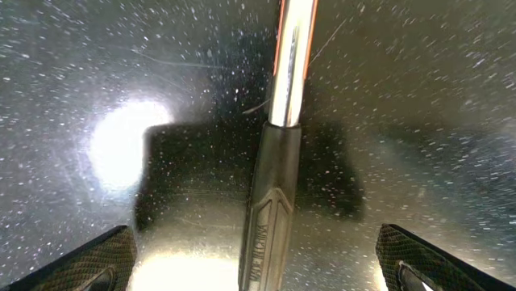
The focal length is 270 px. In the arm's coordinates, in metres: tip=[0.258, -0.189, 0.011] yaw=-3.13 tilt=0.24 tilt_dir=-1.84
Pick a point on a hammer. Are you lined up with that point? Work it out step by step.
Hammer: at (272, 175)
Going straight down, the gripper lands at: (257, 229)
Error right in the image ~ 0.004 m
Error up in the image ~ 0.024 m
Image right, in the arm's axes = (cos(yaw), sin(yaw)) = (cos(-3.13), sin(-3.13)) = (-1.000, -0.012)
Image up, in the arm's axes = (-sin(yaw), cos(yaw)) = (0.012, -1.000)
Move = error right * image right + error up * image up = 0.004 * (-1.000, -0.012) + 0.024 * (0.012, -1.000) = (-0.004, -0.024) m
Target = tip + move = (0.258, -0.189) + (-0.004, -0.024) = (0.254, -0.213) m
Length of the move = sqrt((-0.004)**2 + (-0.024)**2) = 0.024 m
Lined up (within 0.02 m)? 0.024 >= 0.02, so no
